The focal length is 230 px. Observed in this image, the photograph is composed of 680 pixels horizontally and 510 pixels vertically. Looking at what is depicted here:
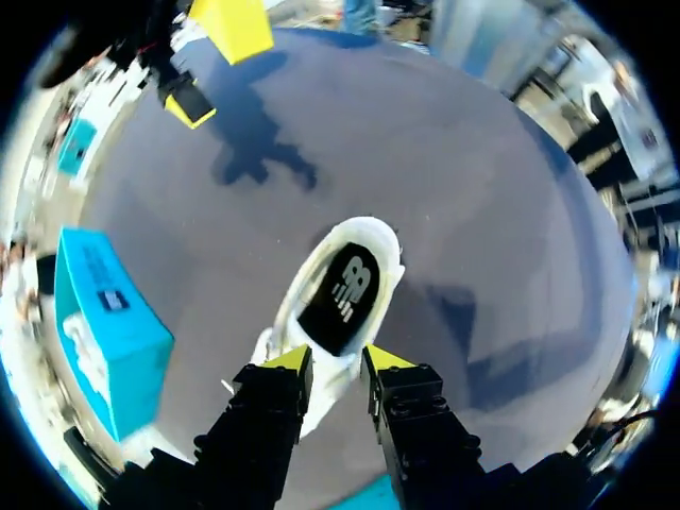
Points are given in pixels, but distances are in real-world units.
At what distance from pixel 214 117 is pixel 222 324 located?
1.114 feet

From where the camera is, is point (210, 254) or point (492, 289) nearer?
point (492, 289)

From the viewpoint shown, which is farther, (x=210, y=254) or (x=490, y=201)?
(x=210, y=254)

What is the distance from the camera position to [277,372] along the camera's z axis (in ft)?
0.27

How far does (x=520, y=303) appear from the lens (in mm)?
228

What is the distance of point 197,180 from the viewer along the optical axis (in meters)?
0.28

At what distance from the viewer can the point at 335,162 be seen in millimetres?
261

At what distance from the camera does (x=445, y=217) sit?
24.5cm

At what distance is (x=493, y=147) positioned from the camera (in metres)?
0.24

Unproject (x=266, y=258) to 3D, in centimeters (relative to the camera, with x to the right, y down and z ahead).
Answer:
(-8.8, -0.2, 26.3)

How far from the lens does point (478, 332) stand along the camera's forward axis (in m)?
0.23

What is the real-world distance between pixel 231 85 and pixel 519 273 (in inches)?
22.25

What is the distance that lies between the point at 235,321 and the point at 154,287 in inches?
7.02

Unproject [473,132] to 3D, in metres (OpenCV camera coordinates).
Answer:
(0.196, -0.186, 0.244)

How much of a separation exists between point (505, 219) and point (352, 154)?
220mm

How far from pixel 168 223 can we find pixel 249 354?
24.2 cm

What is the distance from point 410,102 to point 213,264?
361 mm

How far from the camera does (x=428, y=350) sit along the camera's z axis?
23.9 centimetres

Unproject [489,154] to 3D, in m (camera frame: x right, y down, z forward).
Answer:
(0.215, -0.150, 0.241)

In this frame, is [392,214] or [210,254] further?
[210,254]

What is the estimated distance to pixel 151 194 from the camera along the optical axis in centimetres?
29.3
